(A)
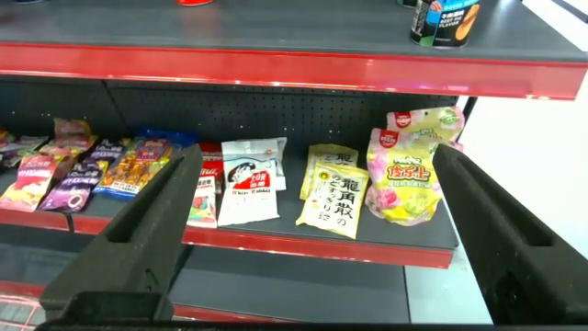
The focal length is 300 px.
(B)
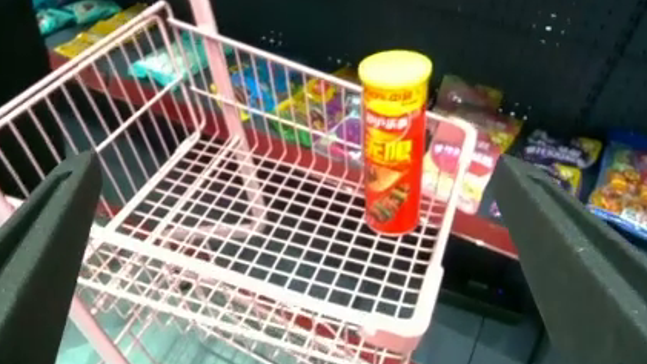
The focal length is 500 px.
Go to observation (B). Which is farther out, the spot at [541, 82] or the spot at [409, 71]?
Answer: The spot at [541, 82].
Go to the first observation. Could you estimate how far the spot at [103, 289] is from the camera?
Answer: Approx. 2.6 inches.
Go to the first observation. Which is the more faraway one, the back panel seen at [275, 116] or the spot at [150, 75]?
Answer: The back panel seen at [275, 116].
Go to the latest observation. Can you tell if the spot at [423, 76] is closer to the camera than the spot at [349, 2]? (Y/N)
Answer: Y.
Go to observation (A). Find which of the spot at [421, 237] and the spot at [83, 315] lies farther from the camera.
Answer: The spot at [421, 237].
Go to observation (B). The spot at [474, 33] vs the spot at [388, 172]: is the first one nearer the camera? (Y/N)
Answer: N.
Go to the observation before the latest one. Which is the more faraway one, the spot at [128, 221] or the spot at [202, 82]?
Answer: The spot at [202, 82].
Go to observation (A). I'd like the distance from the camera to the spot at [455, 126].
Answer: Approx. 25.2 inches.
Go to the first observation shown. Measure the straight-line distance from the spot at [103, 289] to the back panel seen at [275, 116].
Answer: Approx. 29.4 inches.
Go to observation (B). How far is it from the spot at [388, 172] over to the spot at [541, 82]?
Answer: Approx. 20.2 inches.
